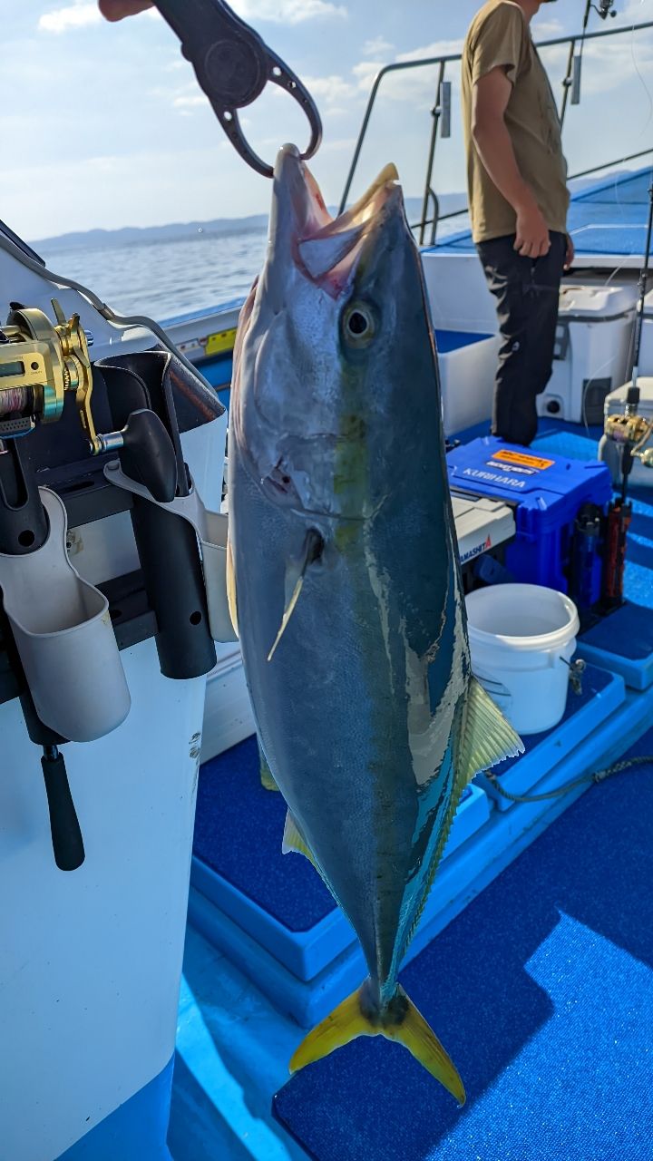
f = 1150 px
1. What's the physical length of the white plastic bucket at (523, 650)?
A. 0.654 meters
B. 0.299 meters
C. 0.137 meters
B
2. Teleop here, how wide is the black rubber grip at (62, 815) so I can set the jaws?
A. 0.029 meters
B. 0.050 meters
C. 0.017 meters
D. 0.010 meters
A
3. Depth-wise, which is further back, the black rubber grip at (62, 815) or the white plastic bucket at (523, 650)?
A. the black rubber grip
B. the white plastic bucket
B
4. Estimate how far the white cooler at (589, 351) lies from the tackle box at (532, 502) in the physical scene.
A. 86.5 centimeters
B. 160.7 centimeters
B
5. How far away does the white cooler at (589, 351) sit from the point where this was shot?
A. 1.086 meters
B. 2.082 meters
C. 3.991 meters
C
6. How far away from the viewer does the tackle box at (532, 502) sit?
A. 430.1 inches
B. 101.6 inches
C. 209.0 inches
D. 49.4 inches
B
